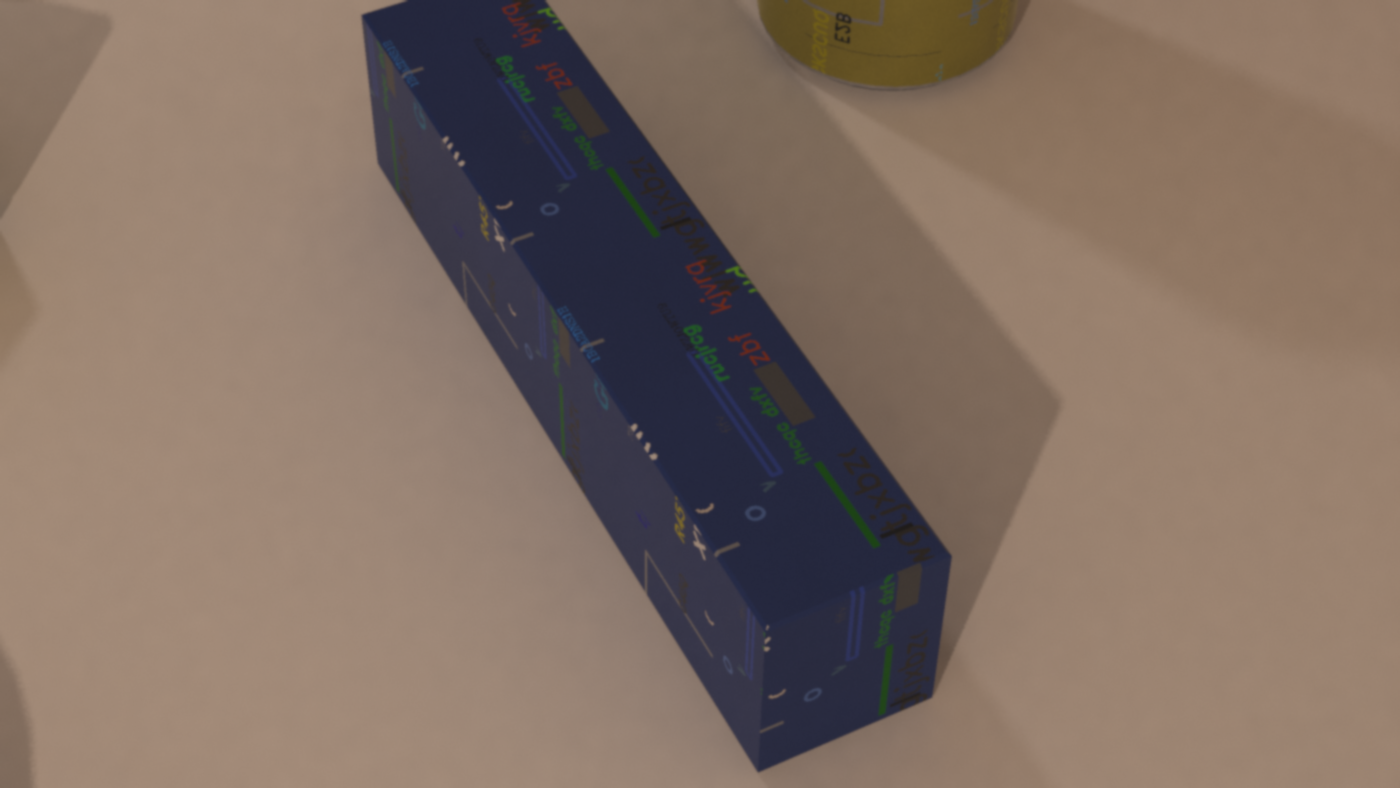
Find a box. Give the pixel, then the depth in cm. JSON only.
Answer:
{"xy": [659, 376], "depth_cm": 50.9}

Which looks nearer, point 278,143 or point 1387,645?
point 1387,645

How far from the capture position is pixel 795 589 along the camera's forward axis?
474mm

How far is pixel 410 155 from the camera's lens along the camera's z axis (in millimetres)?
585

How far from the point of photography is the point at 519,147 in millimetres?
553

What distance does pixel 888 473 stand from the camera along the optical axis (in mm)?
493

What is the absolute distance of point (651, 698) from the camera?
51.5 cm

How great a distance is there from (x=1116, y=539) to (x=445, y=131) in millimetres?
169

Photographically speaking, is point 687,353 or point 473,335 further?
point 473,335

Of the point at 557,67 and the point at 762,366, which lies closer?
the point at 762,366

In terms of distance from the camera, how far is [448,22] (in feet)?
1.902

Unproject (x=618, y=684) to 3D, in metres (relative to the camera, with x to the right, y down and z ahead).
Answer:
(-0.016, 0.059, 0.517)

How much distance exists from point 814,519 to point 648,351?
54mm

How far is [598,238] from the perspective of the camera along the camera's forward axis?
534 mm

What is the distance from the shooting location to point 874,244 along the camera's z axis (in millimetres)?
602

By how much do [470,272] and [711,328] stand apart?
0.078 meters

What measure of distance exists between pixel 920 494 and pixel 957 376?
3.6 centimetres

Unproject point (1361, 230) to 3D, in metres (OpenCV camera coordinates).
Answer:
(0.157, -0.039, 0.607)
